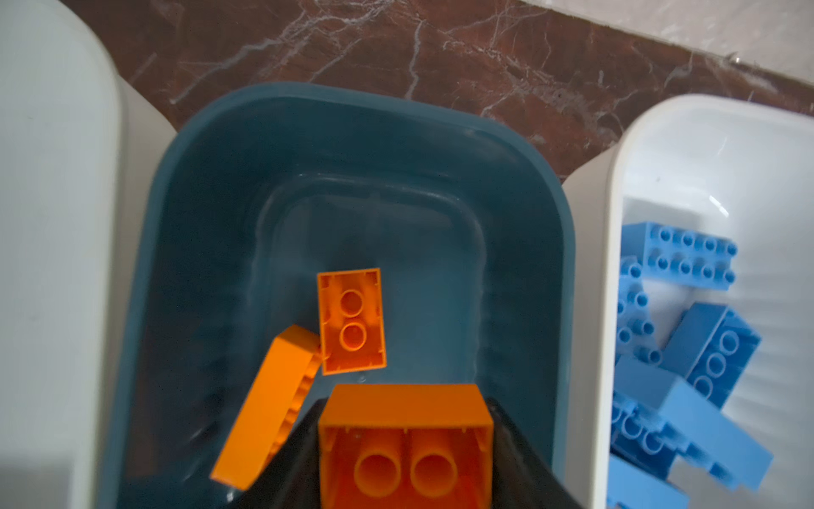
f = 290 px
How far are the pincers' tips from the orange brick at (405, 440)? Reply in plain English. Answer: Approximately 0.020 m.
